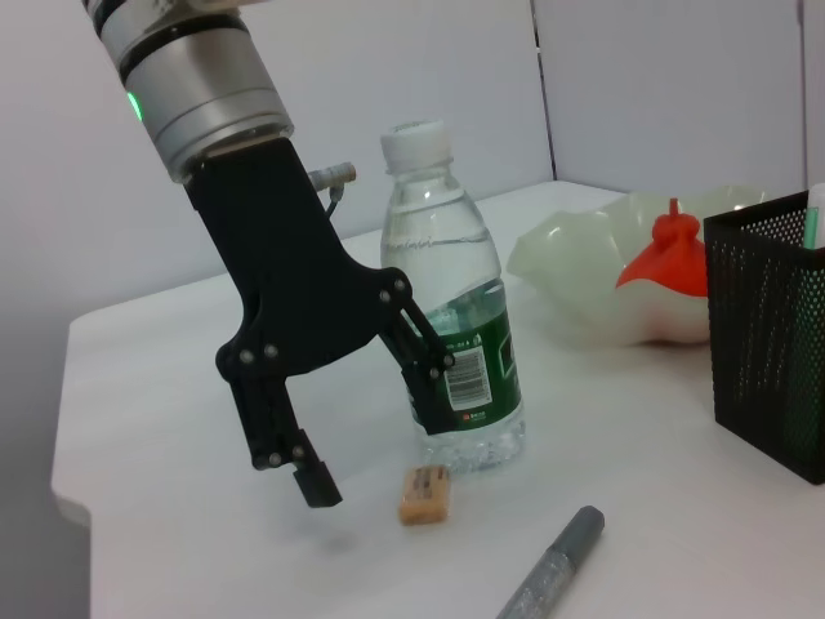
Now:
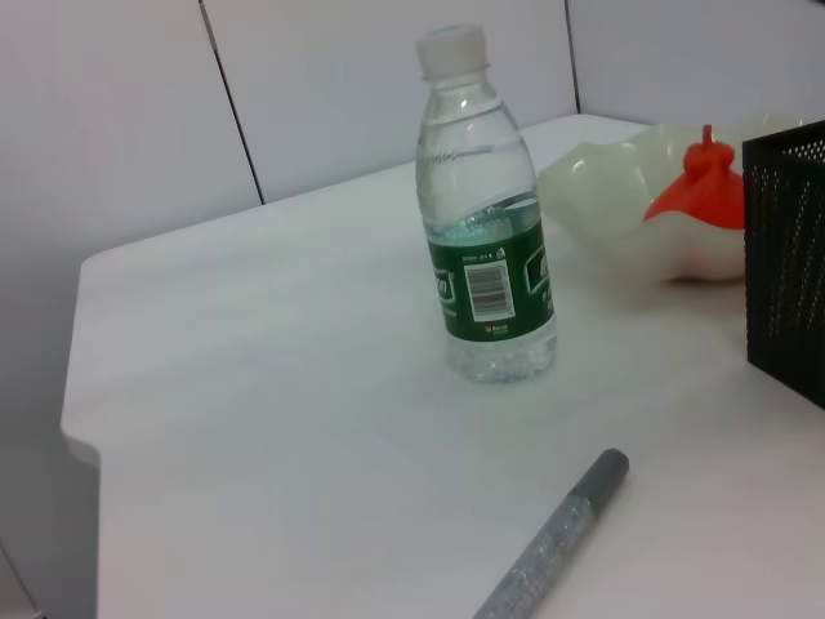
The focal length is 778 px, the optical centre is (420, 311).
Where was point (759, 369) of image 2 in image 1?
[725, 428]
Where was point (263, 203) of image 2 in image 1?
hidden
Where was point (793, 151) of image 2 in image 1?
[751, 227]
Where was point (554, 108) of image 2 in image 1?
[531, 175]
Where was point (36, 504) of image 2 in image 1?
[14, 565]
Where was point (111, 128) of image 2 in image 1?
[103, 192]
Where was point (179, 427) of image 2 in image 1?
[169, 486]
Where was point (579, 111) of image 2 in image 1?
[555, 178]
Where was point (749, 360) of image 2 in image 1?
[716, 420]
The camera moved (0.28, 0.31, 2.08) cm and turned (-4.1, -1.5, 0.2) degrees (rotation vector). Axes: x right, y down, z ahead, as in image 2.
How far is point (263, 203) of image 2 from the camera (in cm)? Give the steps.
In image 1: hidden, so can't triangulate
Estimated depth ~ 87.8 cm
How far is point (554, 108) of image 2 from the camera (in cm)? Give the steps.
In image 1: (531, 175)
Lens distortion: small
Corrected for the turn = (531, 175) rotated by (4.1, 1.5, -0.2) degrees = (553, 116)
Parallax in y = 116 - 108 = 8 px, too small to triangulate
Estimated depth ~ 95.6 cm
